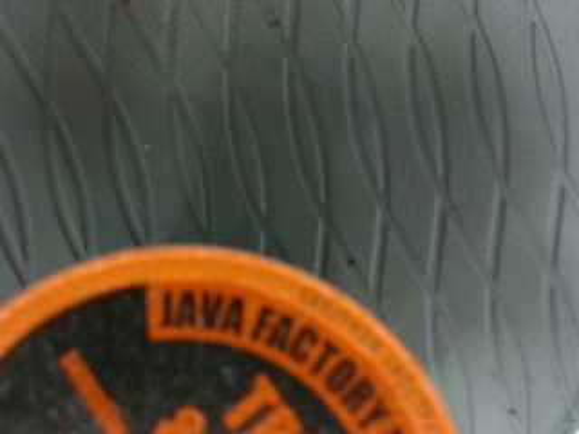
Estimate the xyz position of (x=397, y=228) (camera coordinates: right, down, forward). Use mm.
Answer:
(17, 2, 93)

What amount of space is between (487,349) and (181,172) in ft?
0.19

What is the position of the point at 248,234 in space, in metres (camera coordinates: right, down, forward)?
(-0.008, 0.003, 0.092)

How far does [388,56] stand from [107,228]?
0.05 metres

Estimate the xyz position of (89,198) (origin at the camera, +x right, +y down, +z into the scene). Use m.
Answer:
(-0.034, -0.003, 0.090)

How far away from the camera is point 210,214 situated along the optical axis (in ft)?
0.30

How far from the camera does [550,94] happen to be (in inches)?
3.62

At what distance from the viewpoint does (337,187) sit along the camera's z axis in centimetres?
9.2

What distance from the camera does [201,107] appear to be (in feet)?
0.29

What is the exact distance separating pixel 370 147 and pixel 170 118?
33 millimetres

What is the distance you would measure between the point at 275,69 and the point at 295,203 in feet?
0.07

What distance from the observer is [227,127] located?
0.09 meters

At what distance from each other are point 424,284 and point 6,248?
2.71 inches

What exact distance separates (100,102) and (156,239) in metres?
0.02

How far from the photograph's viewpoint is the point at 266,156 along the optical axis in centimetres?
9.1

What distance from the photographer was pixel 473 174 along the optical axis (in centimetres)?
9.3

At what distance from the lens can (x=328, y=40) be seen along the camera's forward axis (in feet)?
0.29

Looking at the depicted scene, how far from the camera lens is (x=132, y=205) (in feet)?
0.30
